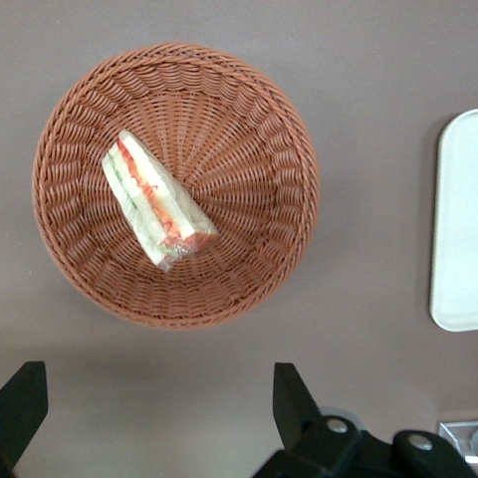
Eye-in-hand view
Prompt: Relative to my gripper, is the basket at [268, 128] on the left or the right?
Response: right

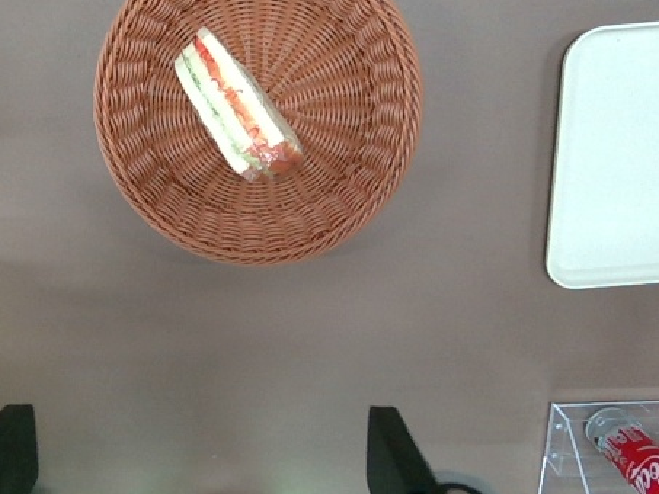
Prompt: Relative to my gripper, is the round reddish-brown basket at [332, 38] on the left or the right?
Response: right

